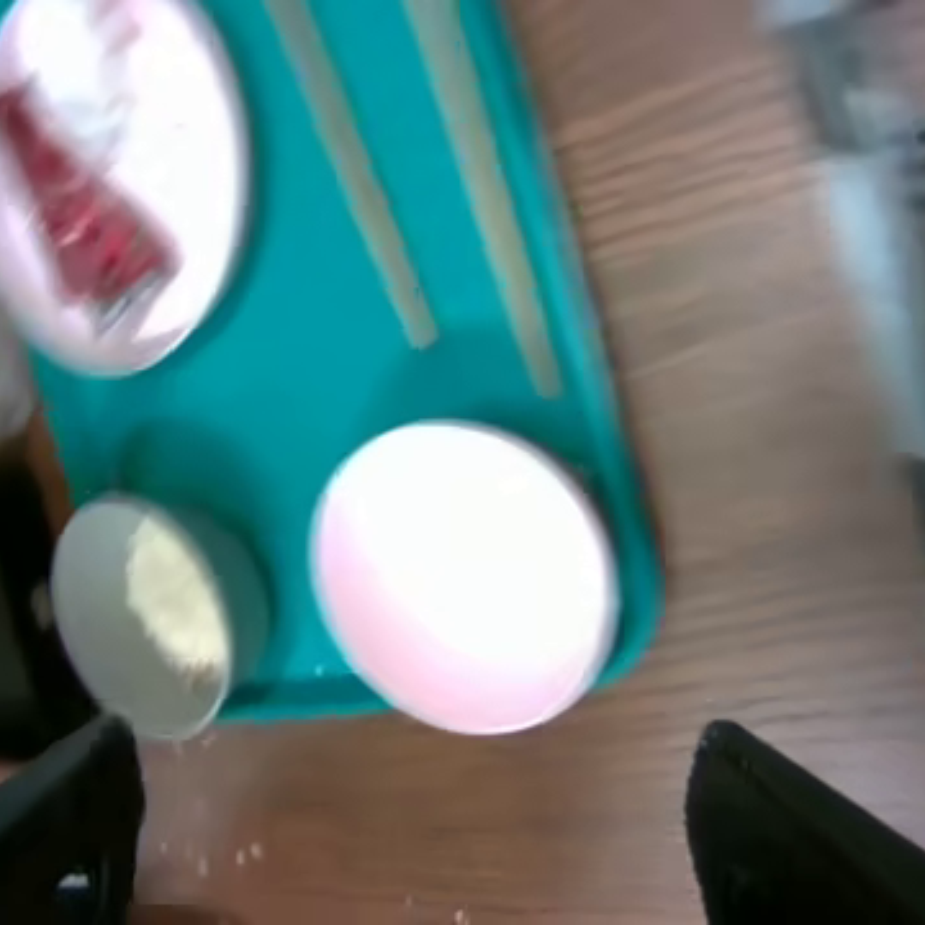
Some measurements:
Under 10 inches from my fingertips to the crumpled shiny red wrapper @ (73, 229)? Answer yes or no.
No
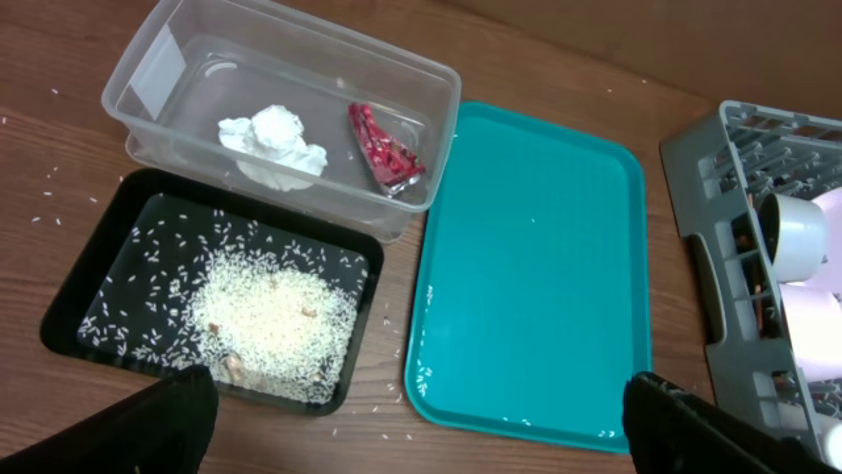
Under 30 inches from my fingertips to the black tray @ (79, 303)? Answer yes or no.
Yes
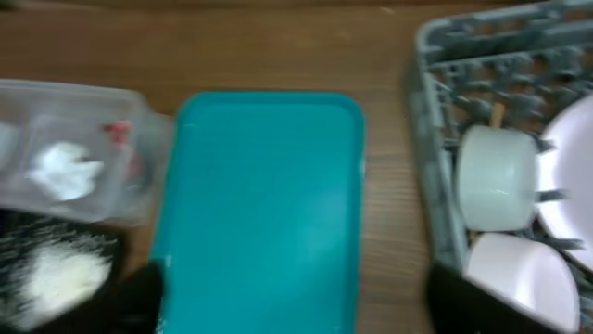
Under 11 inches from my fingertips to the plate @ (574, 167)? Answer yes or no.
No
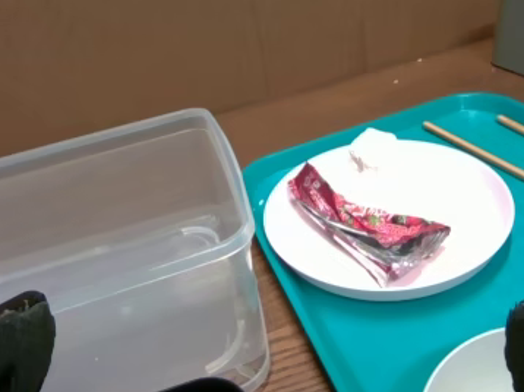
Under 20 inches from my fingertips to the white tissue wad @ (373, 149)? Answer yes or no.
Yes
